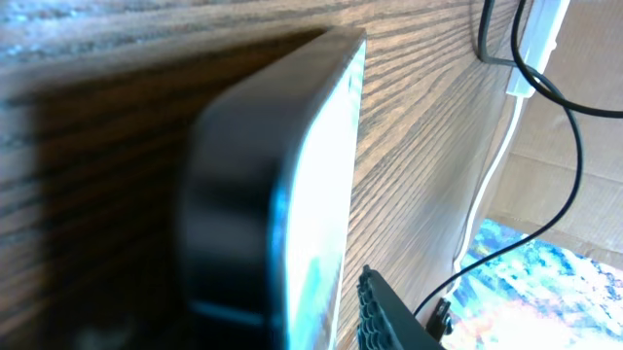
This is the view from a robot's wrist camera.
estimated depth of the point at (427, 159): 189 mm
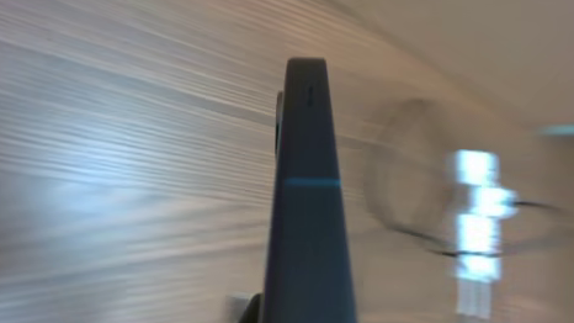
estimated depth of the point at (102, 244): 301 mm
